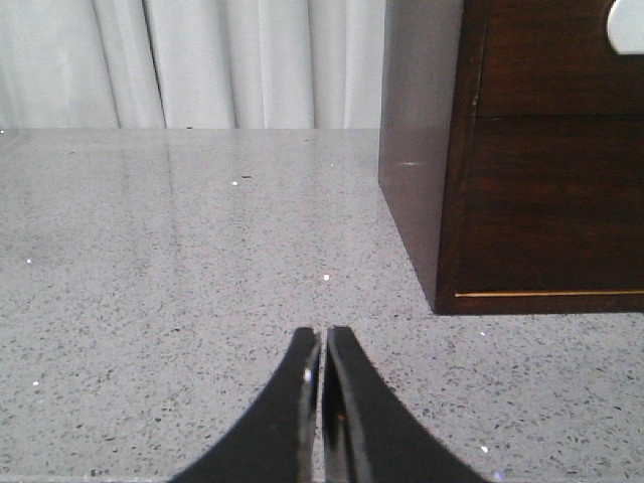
To be in line with the drawer at pixel (553, 225), the fingertips should slide 128 mm to the right.
The z-distance from the camera to the drawer at pixel (553, 225) is 271 mm.
